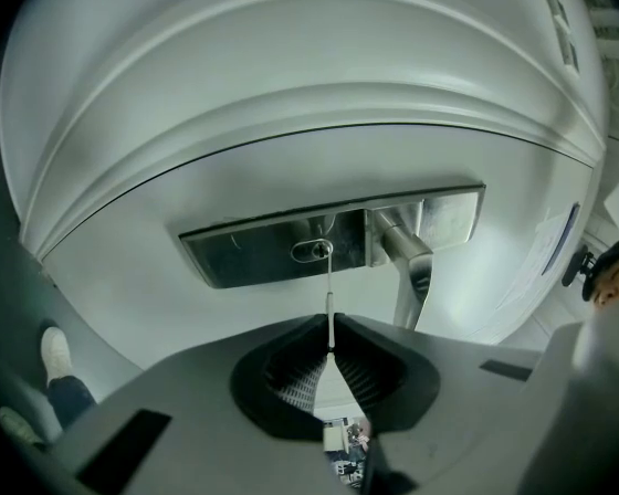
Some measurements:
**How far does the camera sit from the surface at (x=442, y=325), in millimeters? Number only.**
294

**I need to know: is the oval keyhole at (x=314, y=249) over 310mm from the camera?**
No

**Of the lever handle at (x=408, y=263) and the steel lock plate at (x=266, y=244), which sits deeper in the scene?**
steel lock plate

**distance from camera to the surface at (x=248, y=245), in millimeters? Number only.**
143

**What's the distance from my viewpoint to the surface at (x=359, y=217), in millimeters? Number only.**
131

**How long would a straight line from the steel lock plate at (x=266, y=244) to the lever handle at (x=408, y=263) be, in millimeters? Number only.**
112

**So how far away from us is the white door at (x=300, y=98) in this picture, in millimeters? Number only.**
87

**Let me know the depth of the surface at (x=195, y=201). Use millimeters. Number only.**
130

